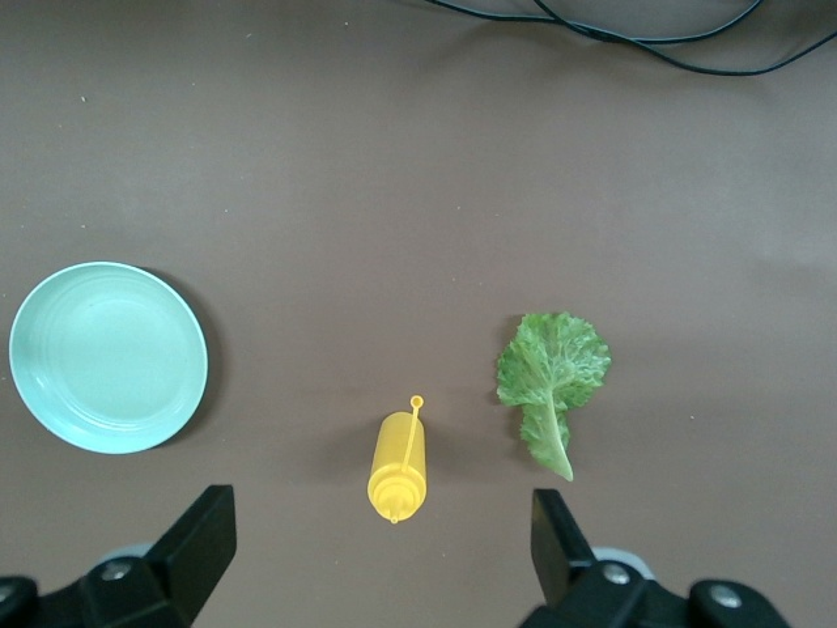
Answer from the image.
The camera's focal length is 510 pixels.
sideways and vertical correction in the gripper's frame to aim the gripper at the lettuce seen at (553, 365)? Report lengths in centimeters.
15.2 centimeters right, then 3.4 centimeters down
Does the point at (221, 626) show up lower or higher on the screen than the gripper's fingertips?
lower
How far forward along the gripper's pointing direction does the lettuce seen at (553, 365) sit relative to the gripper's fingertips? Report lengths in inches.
~14.1 inches
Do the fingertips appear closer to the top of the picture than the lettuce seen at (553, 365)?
no
